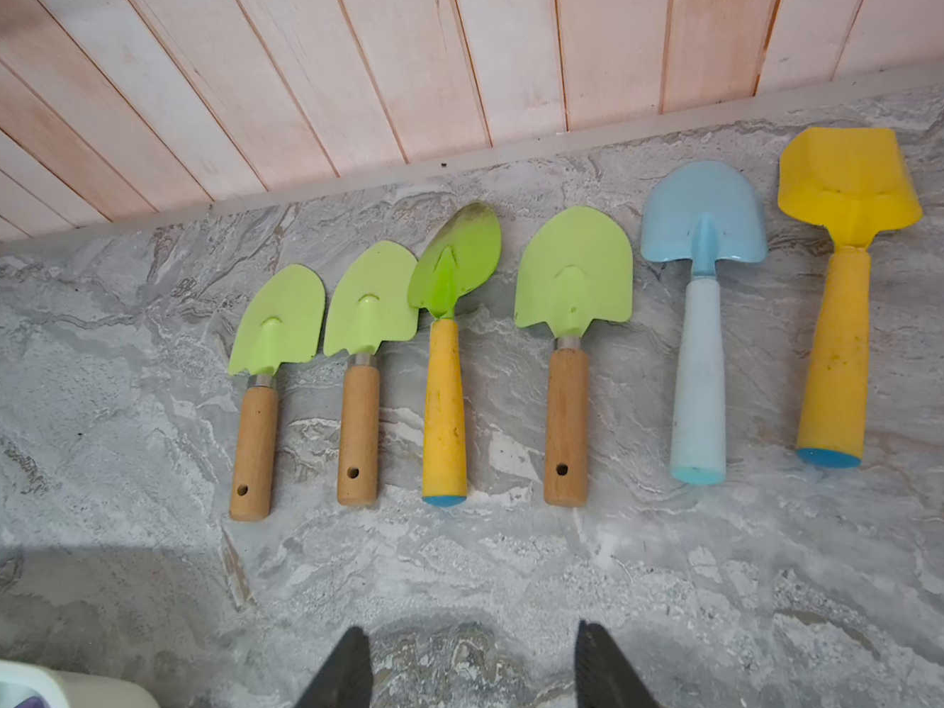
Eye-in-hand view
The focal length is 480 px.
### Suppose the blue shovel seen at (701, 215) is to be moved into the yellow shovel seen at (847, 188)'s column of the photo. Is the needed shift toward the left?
No.

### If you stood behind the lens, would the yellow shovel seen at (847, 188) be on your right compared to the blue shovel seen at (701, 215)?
Yes.

